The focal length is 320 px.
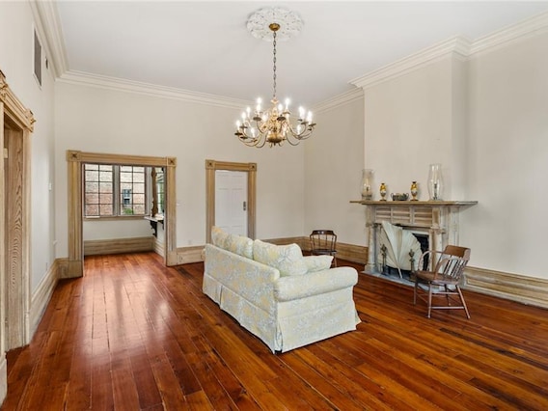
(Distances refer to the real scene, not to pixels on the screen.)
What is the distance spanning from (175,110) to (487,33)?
5.47 meters

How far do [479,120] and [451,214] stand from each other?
1.43 m

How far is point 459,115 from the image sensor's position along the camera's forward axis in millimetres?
4577

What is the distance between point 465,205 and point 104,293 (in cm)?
547

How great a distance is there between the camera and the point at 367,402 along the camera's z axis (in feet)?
7.04

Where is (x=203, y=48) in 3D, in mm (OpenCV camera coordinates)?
(-1035, -2299, 4715)

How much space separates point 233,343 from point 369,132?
172 inches

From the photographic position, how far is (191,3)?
3649mm

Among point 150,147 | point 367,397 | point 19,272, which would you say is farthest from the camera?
point 150,147

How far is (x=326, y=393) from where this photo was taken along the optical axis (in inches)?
89.3

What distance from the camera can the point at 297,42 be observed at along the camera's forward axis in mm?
4499

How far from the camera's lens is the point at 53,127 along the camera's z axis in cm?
539

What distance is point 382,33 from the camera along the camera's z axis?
4.21 m

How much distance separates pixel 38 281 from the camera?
154 inches

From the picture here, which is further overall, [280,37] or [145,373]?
[280,37]

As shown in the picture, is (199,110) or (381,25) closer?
(381,25)

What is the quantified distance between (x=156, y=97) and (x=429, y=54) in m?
4.95

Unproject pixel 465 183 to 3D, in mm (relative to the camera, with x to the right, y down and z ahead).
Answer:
(2860, -322, 4646)

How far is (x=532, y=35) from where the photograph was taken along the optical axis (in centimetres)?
397

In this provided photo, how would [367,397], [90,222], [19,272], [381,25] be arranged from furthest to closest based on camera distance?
[90,222] → [381,25] → [19,272] → [367,397]

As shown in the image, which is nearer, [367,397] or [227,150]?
[367,397]

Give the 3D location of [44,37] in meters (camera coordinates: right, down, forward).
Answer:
(-2.90, -2.13, 4.15)

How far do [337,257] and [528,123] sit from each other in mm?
4226
